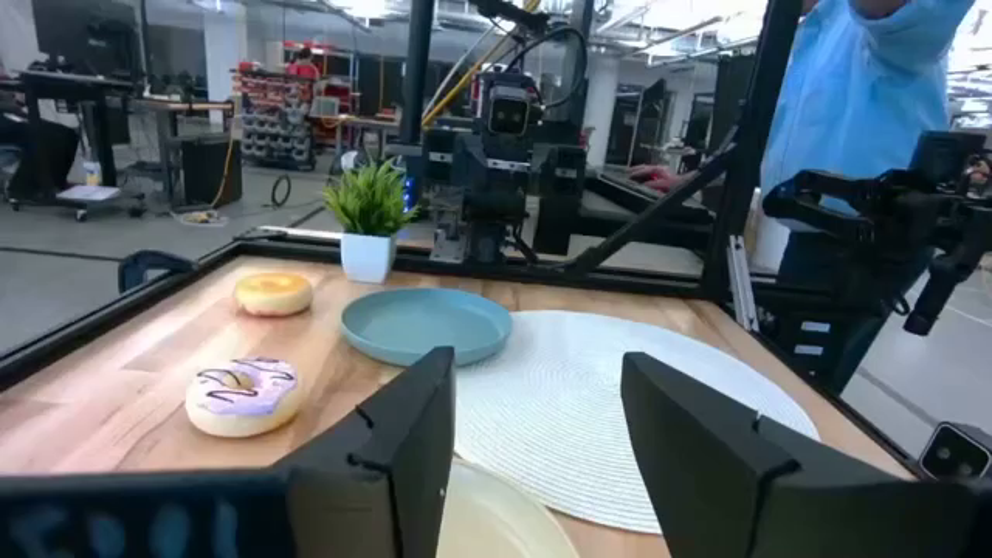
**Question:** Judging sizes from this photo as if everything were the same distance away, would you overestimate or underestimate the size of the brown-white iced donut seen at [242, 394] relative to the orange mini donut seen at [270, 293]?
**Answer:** overestimate

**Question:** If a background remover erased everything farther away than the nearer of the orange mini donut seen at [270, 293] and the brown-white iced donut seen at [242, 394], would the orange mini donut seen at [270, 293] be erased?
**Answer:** yes

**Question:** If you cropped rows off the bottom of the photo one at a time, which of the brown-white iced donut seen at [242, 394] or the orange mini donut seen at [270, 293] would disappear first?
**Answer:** the brown-white iced donut

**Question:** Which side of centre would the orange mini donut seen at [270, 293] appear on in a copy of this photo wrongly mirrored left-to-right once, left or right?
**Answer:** right

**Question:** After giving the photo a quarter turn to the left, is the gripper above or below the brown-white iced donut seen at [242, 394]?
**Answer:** above

